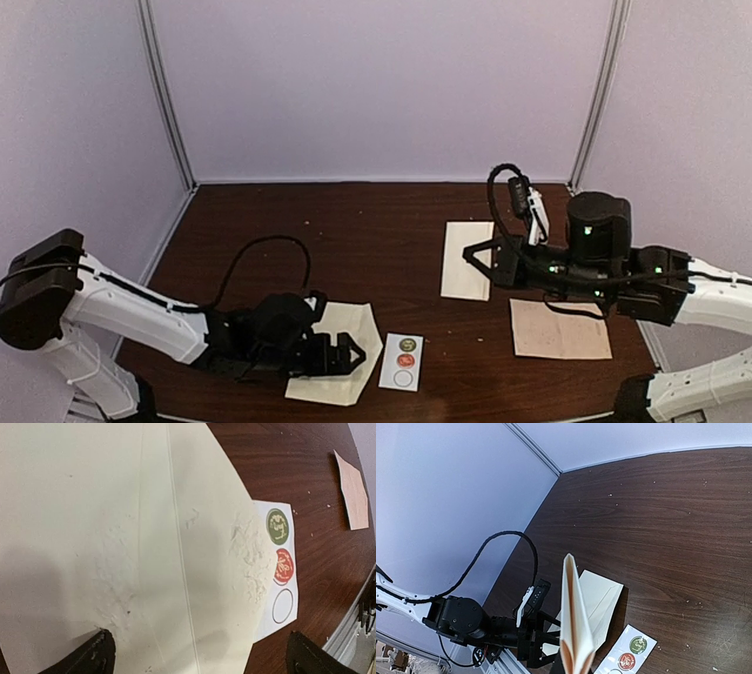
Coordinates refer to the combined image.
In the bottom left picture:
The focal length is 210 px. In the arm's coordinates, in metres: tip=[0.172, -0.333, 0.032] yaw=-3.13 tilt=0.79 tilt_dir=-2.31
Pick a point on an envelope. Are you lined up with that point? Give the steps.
Envelope: pixel (85, 504)
Where the gripper would land, going straight down: (174, 630)
Error right in the image ≈ -0.050 m
Error up in the image ≈ 0.068 m
Image right, in the arm's axes = (cos(yaw), sin(yaw)) = (cos(-3.13), sin(-3.13)) = (-1.000, -0.012)
Image up, in the arm's axes = (-sin(yaw), cos(yaw)) = (0.012, -1.000)
Move = error right × image right + error up × image up = -0.050 × (-1.000, -0.012) + 0.068 × (0.012, -1.000) = (0.051, -0.067) m
New position = tip + move = (0.172, -0.333) + (0.051, -0.067) = (0.223, -0.400) m
Distance to move = √(0.051² + (-0.067)²) = 0.084 m
Lined up (within 0.02 m)? 0.084 ≥ 0.02, so no
